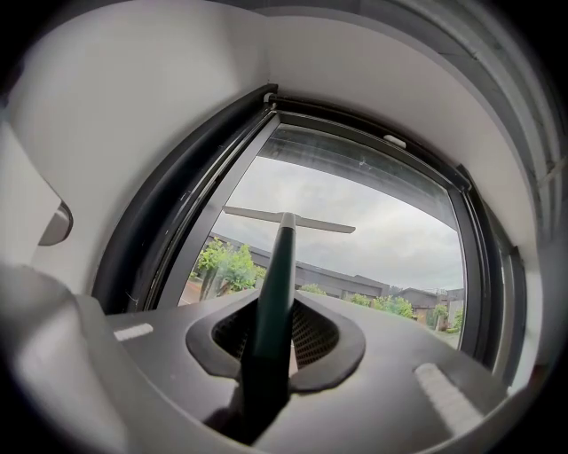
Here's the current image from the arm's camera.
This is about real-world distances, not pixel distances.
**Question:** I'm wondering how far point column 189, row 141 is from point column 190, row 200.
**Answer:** Approx. 11.6 centimeters.

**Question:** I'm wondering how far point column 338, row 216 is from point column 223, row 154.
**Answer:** Approx. 28.0 centimeters.

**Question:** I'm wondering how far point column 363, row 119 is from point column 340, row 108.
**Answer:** Approx. 7.3 centimeters.

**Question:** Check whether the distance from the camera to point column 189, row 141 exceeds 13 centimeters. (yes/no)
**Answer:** Yes.

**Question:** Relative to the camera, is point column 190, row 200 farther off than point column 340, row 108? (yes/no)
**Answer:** No.

